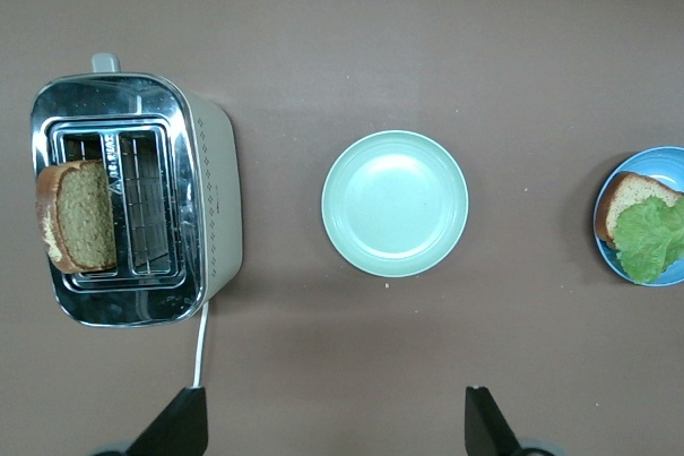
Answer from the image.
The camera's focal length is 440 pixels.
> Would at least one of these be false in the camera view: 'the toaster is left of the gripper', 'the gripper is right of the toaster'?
no
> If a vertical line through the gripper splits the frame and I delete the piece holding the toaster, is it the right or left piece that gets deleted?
left
